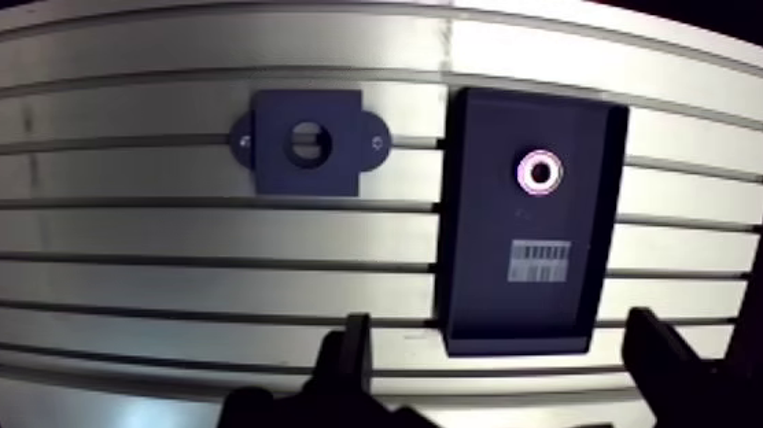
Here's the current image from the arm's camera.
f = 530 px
the white barcode label distance from viewpoint = 42.1cm.
viewer distance to the dark rectangular tray = 42.8cm.
the dark rectangular tray width = 13.8cm.
line length the dark blue housing near (309, 141) to the dark rectangular tray near (482, 295) = 18.4cm.
